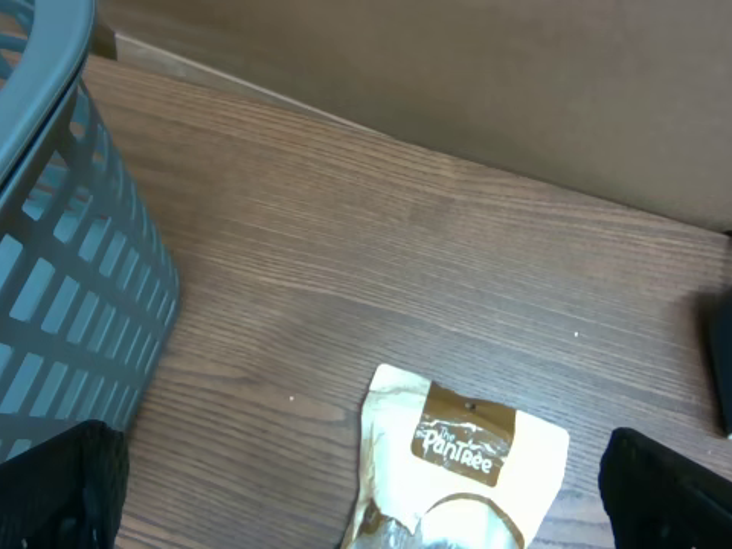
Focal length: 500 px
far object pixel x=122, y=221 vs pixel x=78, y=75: pixel x=122, y=221
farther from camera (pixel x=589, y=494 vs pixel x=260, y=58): pixel x=260, y=58
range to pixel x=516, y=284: 432 millimeters
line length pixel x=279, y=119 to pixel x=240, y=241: 136 millimeters
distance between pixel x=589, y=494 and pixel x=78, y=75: 410 millimeters
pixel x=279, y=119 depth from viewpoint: 489 millimeters
